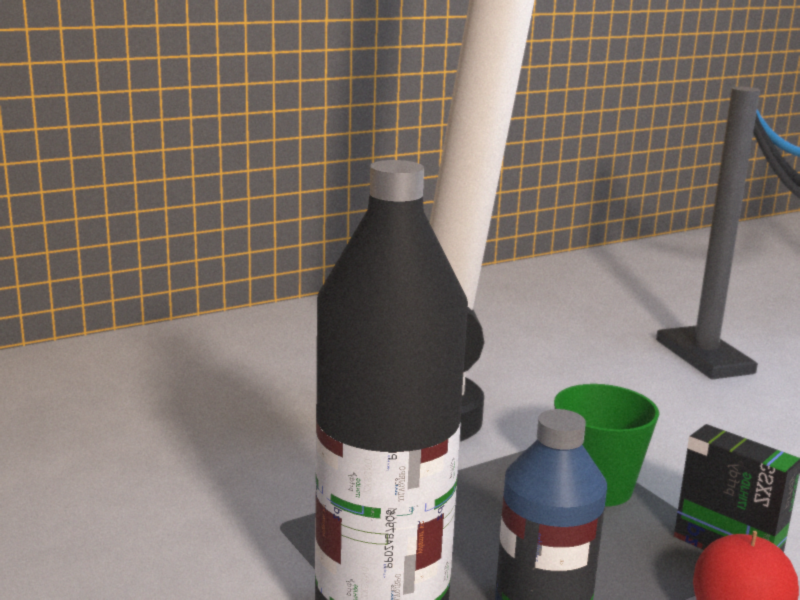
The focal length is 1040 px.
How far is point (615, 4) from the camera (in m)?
1.35
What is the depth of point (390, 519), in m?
0.61
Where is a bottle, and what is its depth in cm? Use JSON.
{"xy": [388, 402], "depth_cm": 58.4}
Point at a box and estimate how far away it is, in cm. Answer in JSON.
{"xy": [735, 489], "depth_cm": 75.3}
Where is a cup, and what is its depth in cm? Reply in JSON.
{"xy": [613, 444], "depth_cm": 80.4}
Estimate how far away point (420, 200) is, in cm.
58.0
